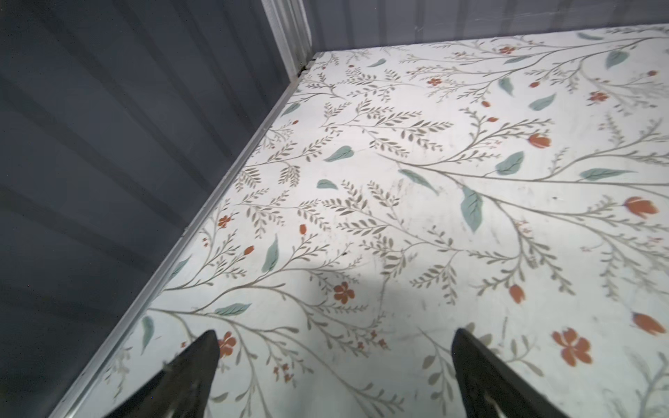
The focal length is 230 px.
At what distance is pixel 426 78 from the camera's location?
28.4cm

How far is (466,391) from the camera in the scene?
3.35 inches

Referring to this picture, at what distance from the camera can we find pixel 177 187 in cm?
28.2

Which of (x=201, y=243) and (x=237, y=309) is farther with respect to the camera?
(x=201, y=243)

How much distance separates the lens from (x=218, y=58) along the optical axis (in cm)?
30.5

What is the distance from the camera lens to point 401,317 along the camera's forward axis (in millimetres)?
152

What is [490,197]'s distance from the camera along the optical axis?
7.18 inches

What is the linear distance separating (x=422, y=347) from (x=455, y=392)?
0.94 inches

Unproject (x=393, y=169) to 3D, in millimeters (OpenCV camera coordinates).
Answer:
(54, -35, 220)

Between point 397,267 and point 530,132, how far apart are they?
16.7 cm

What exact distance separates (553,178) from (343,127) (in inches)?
7.60

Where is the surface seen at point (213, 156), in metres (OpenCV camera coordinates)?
(-0.165, -0.067, 0.319)

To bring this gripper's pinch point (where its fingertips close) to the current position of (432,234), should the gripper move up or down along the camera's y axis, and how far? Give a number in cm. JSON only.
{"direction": "up", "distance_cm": 3.3}

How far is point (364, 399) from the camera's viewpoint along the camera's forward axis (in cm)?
13.3

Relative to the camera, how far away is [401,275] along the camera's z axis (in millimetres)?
165

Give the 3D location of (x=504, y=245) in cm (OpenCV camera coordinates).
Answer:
(11.6, 2.3, 16.1)

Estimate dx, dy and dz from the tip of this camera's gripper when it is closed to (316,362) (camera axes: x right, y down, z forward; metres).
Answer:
(-0.011, 0.040, 0.055)

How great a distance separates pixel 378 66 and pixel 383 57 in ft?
0.069

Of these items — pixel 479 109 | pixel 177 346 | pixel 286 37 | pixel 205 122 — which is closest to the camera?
pixel 177 346

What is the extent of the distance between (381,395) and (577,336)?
0.364 ft

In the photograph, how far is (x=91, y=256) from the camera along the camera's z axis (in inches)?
8.68

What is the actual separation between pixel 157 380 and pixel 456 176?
215 mm

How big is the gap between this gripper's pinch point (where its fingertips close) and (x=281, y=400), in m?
0.081

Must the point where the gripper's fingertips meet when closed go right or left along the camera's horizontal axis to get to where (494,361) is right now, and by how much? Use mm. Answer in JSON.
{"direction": "right", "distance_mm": 52}

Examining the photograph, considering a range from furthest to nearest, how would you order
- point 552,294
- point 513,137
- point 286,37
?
point 286,37, point 513,137, point 552,294

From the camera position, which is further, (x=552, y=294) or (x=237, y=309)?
(x=237, y=309)
